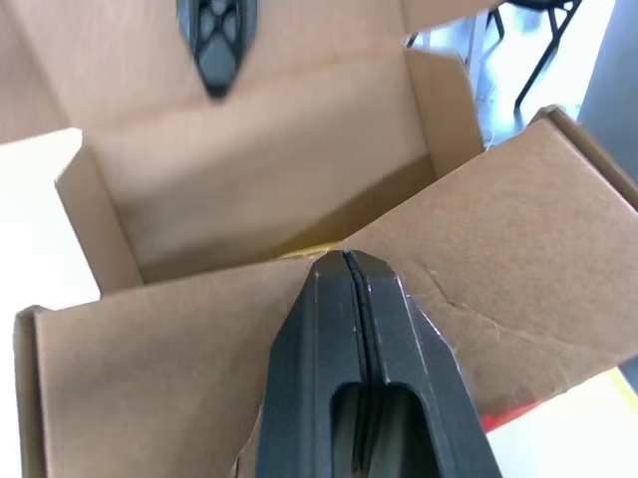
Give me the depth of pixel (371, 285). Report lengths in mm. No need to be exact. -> Its depth is about 75 millimetres.
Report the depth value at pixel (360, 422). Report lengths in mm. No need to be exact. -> Looks like 63 millimetres.
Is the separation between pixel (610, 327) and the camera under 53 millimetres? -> No.
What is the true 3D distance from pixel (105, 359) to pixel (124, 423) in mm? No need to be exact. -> Roughly 15 millimetres in a straight line.
